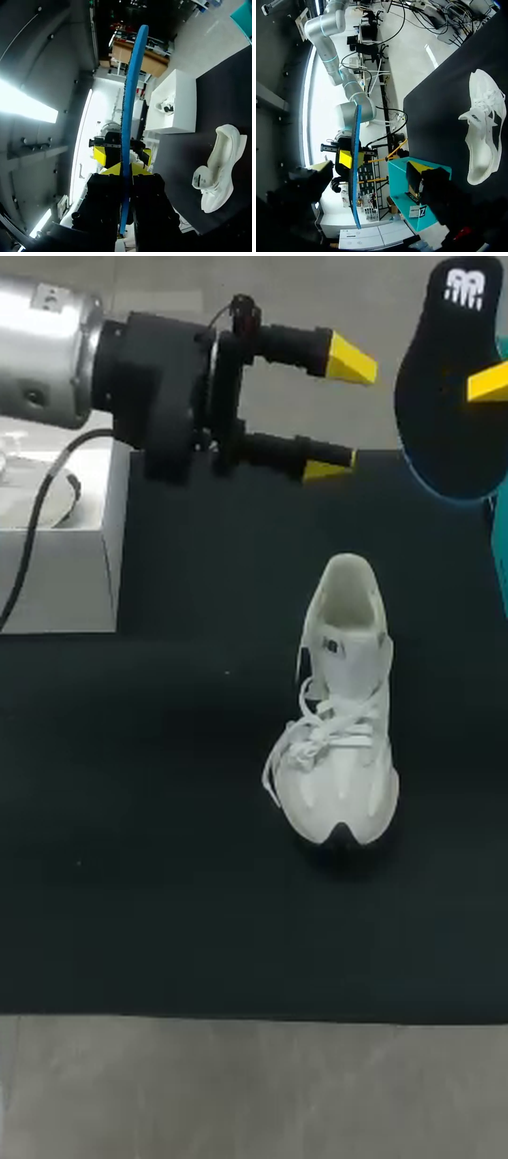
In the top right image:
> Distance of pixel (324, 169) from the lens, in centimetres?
About 8.0 centimetres.
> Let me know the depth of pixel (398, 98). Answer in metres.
About 2.655 metres.
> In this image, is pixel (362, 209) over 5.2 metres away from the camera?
No.
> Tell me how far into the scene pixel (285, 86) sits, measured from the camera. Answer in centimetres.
About 240.6 centimetres.
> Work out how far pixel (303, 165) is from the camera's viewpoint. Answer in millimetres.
About 2338 millimetres.
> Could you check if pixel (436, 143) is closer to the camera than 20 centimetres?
No.
